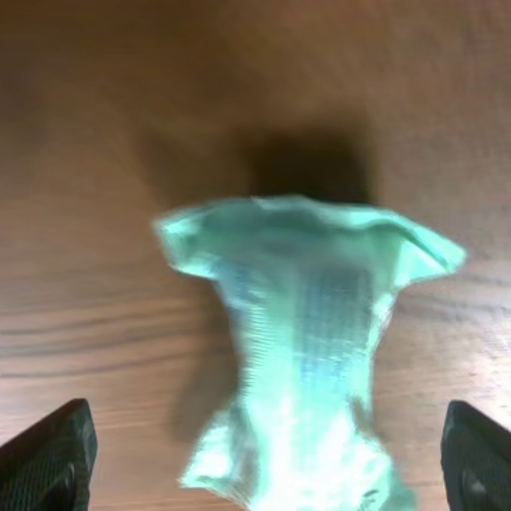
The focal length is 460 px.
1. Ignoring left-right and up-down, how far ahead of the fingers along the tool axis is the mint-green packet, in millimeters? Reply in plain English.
Close to 37 millimeters.
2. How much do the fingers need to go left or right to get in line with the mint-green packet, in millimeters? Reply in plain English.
From here, 10 millimeters to the right.
